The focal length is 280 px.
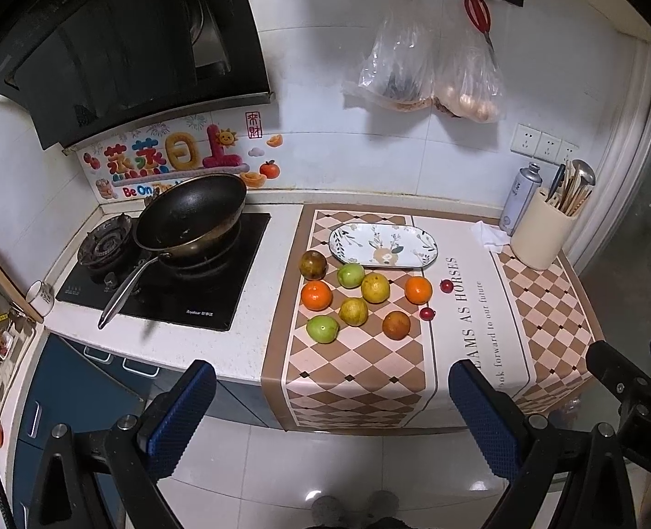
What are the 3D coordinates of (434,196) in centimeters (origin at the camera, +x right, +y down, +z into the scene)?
(33.4, -21.2, 81.0)

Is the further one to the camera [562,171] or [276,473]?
[276,473]

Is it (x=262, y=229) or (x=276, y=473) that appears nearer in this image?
(x=262, y=229)

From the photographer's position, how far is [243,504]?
2.694 ft

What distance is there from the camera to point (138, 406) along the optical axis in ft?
3.352

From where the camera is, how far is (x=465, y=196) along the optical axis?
793 millimetres

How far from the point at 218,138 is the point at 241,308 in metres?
0.497

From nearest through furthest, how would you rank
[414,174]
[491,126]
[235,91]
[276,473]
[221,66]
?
[221,66] < [235,91] < [491,126] < [414,174] < [276,473]

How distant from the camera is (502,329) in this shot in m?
0.535

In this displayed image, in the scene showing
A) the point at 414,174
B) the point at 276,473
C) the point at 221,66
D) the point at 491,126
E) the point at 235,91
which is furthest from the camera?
the point at 276,473

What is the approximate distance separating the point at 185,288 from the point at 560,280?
1044 millimetres

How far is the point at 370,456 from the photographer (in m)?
0.975

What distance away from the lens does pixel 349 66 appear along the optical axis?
1.826ft

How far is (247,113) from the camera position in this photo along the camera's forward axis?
66.4 centimetres

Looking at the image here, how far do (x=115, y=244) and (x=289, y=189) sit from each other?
59.9cm

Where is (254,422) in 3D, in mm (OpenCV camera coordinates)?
(-287, 624, 973)

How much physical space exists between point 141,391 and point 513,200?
1635mm

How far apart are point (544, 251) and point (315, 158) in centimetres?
69.8

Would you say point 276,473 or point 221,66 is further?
point 276,473

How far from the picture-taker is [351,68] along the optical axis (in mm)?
559

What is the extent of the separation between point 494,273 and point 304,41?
754mm

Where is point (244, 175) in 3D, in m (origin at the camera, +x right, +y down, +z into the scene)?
(-0.250, -0.275, 0.816)

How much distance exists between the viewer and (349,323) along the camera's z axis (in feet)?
1.805
